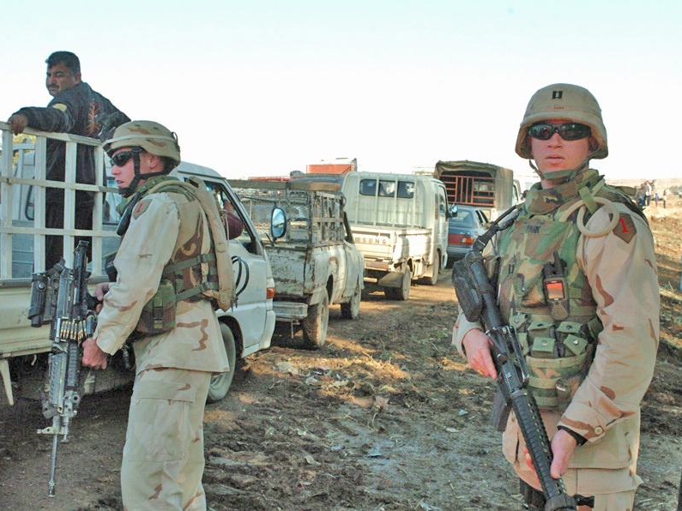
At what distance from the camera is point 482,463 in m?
5.09

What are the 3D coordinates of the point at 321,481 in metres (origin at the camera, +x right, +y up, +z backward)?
(-0.12, -1.43, -4.62)

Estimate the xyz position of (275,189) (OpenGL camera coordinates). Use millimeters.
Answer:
(-774, 790, -8706)

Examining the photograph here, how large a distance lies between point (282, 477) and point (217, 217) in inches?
79.2

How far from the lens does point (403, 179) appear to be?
1597cm

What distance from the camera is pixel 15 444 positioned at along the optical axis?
4.94m

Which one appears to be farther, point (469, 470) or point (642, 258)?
point (469, 470)

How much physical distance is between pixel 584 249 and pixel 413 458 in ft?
11.1

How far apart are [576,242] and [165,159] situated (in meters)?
2.01

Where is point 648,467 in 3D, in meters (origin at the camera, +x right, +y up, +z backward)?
(2.15, -1.48, -5.05)

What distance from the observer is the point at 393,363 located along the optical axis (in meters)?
8.24

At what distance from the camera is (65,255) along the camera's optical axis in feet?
14.6

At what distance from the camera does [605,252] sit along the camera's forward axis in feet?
6.77

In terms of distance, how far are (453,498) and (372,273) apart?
926 cm

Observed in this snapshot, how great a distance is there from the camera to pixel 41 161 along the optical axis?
4305mm

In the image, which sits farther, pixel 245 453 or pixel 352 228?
pixel 352 228

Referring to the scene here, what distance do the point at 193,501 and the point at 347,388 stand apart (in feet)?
12.7

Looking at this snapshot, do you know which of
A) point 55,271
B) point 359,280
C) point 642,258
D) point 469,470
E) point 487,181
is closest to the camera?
point 642,258

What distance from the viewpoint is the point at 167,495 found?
300 centimetres

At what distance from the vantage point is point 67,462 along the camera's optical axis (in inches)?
184

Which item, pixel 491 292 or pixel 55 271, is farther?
pixel 55 271

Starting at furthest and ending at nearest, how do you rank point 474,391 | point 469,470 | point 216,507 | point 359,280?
point 359,280
point 474,391
point 469,470
point 216,507

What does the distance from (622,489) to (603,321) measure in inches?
20.0
